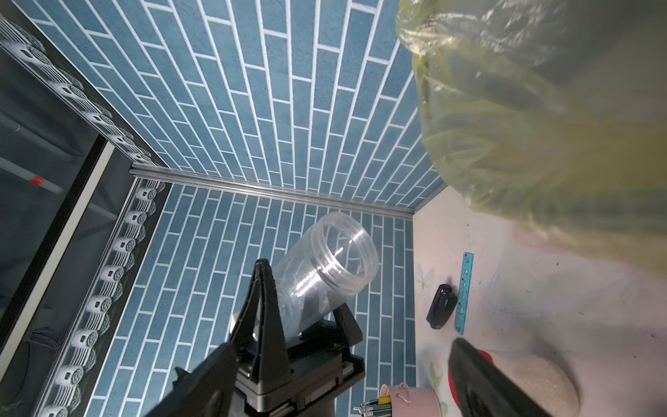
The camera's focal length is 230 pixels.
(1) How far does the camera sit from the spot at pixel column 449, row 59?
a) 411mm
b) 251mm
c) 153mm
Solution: c) 153mm
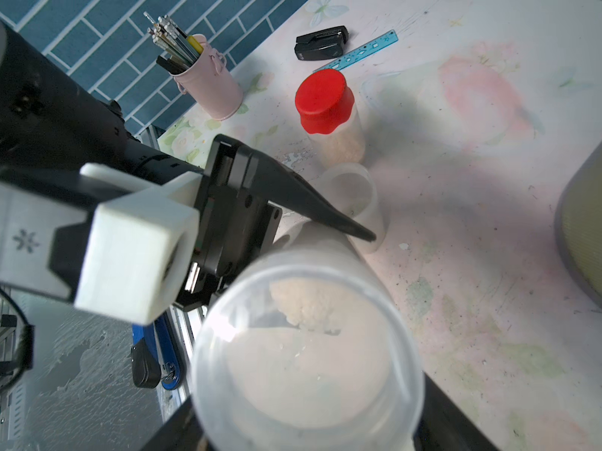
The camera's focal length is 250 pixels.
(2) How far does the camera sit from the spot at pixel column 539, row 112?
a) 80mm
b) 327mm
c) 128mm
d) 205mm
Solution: b) 327mm
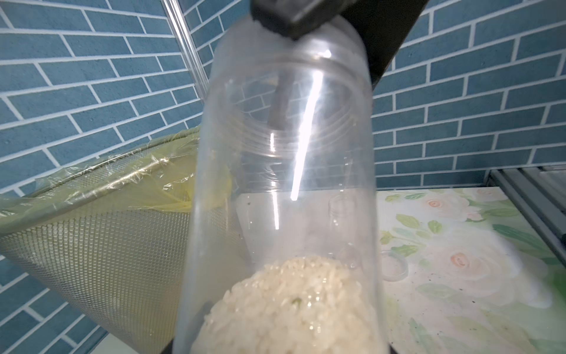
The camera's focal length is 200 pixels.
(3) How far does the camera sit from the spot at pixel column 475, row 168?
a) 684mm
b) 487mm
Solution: b) 487mm
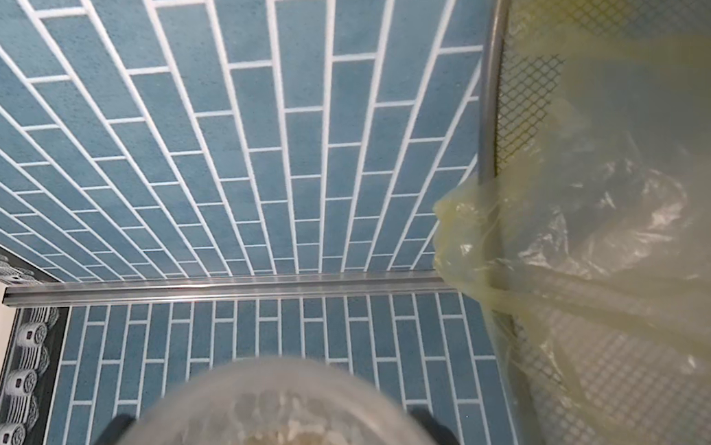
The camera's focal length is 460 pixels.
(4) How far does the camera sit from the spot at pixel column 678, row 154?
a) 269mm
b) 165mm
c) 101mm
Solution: b) 165mm
